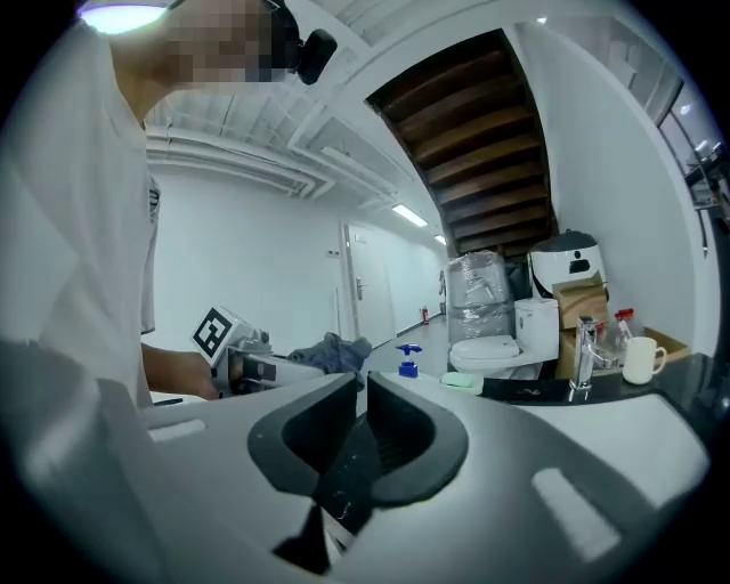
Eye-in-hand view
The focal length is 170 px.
The nearer to the camera, of the surface at (438, 162) and the surface at (363, 224), is the surface at (438, 162).
In camera coordinates, the surface at (347, 257) has a depth of 2.40 meters.
The depth of the surface at (503, 384) is 0.36 meters.
